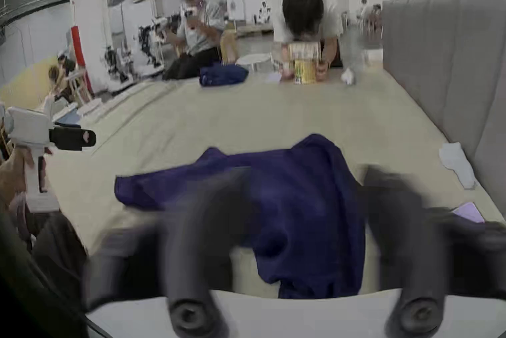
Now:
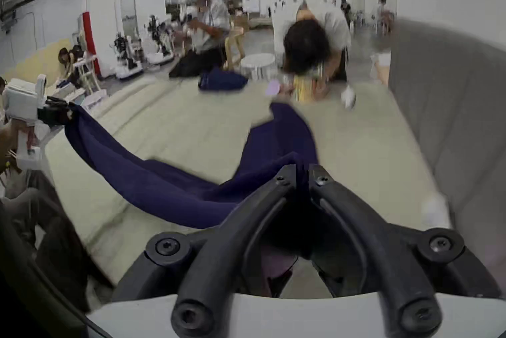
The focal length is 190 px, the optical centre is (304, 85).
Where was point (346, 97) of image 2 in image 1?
[347, 77]
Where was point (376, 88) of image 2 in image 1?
[373, 70]
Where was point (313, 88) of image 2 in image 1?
[314, 71]
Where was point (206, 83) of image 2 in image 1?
[207, 79]
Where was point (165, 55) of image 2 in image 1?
[156, 67]
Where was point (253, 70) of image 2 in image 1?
[250, 67]
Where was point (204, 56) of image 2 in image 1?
[201, 56]
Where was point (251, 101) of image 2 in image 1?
[255, 87]
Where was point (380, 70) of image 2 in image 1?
[372, 63]
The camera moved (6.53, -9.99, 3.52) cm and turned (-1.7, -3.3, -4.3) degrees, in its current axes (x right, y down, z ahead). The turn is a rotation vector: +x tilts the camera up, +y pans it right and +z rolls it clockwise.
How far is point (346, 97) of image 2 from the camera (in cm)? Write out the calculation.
Same point in image 1: (347, 77)
Lens distortion: small
Without the rotation = (347, 77) rotated by (1.7, 3.3, 4.3) degrees = (359, 75)
Parallax in y = 75 - 97 = -22 px
Pixels from centre = 75 - 85 = -10 px
Depth = (focal length · move down - pixels from centre · move ahead) / parallax = (190 · (-9.99) - (-10) · 3.52) / (-22) = (-1898.1 - (-35.2)) / (-22) = -1862.9 / (-22) = 84.7 cm
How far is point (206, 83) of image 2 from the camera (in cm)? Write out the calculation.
Same point in image 1: (207, 79)
Lens distortion: too large to triangulate
Depth ≈ 96.3 cm
